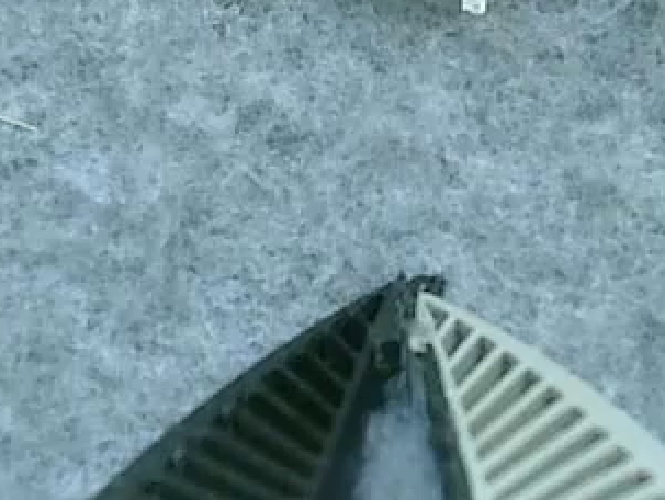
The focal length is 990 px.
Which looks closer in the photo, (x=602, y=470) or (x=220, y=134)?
(x=602, y=470)

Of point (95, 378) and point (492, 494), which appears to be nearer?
point (492, 494)

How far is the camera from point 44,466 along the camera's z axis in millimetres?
146

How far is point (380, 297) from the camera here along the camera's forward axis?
0.13m

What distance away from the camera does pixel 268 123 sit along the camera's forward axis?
136 mm

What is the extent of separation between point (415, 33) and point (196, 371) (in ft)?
0.18

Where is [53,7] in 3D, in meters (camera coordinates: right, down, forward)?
(-0.039, -0.034, 0.143)

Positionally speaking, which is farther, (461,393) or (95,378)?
(95,378)

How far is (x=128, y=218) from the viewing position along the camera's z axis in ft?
0.46

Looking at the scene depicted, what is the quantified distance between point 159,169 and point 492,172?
0.05 meters

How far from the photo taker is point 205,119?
0.14 metres

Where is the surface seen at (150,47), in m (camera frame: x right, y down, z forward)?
(-0.025, -0.028, 0.140)

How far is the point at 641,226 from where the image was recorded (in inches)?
4.91

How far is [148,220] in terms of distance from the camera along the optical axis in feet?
0.46

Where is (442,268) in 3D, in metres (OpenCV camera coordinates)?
(0.015, 0.003, 0.131)

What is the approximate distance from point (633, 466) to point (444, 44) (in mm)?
62

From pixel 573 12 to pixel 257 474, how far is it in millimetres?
70

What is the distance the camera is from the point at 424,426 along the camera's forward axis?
0.418 feet

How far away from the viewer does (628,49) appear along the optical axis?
12.4 centimetres
